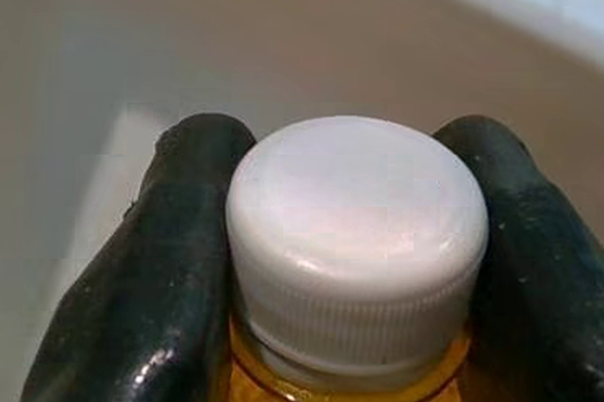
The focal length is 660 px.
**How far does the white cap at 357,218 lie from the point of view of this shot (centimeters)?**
around 6.6 cm

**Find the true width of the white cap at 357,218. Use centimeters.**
around 2.6 cm

